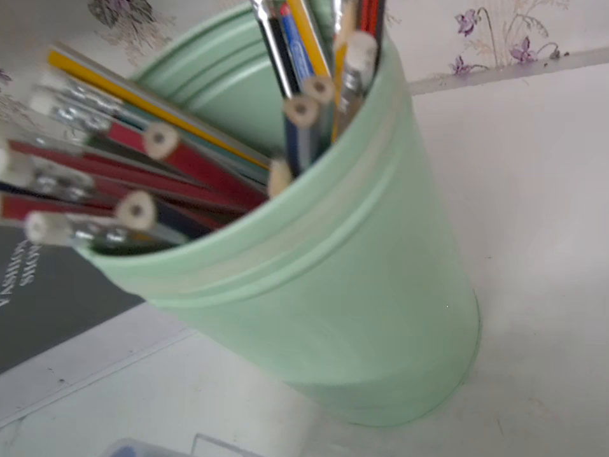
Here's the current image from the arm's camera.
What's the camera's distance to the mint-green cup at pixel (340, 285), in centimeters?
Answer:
12.5cm from the camera.
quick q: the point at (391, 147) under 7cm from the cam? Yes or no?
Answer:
No.
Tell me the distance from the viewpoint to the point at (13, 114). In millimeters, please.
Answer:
About 602mm from the camera.
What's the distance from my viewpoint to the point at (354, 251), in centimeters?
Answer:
The camera is 12.0cm from the point at (354, 251).
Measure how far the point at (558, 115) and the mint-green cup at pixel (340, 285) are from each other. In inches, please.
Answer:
Roughly 9.5in.
